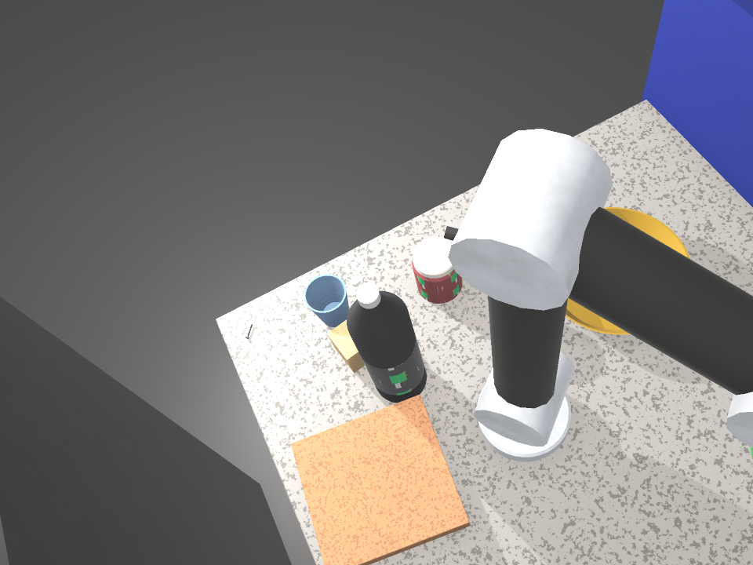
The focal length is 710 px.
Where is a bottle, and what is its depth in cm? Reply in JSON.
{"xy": [387, 343], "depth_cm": 96.2}
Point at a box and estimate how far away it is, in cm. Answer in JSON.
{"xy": [378, 485], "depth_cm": 108.1}
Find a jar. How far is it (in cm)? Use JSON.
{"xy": [435, 271], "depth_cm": 115.1}
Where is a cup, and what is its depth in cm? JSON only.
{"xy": [327, 299], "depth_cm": 126.2}
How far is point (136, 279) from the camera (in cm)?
251.4
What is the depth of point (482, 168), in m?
2.489
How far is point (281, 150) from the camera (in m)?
2.684
